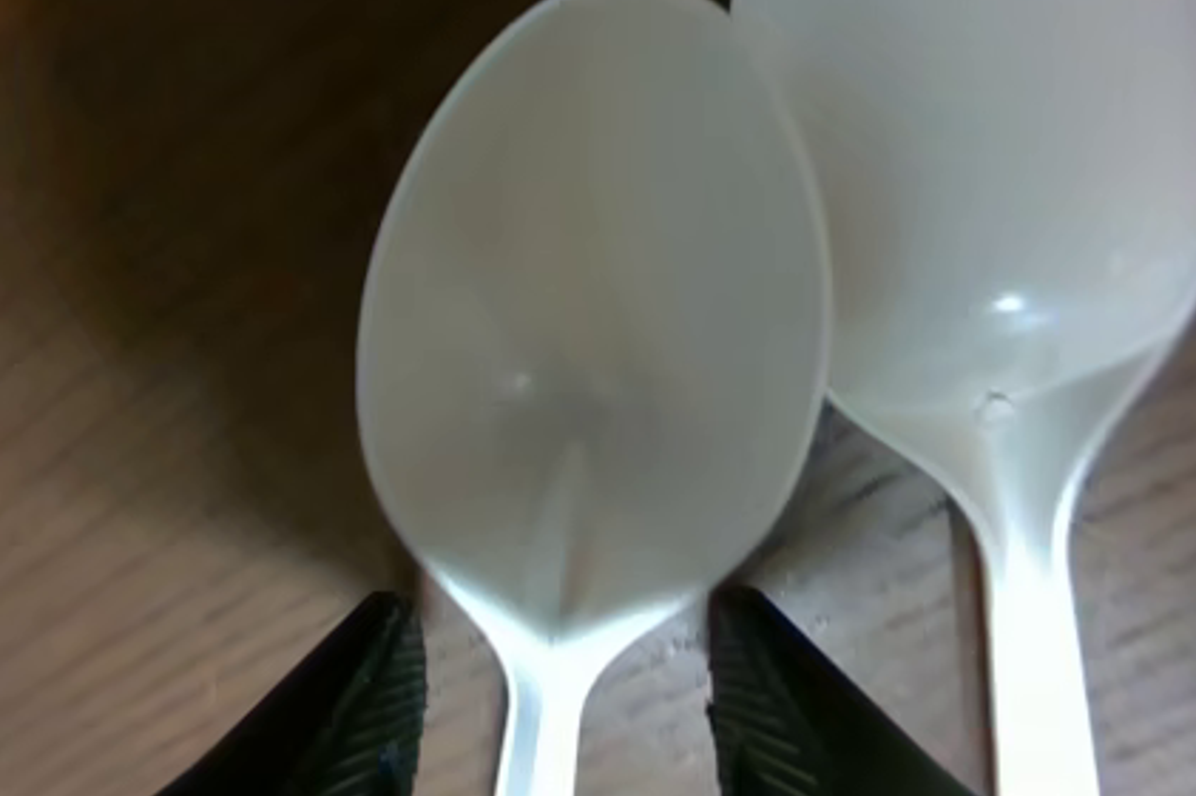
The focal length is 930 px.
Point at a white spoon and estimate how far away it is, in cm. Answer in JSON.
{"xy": [595, 328], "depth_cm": 8.0}
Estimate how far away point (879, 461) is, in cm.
8.8
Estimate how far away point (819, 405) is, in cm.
8.4
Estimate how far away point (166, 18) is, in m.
0.074
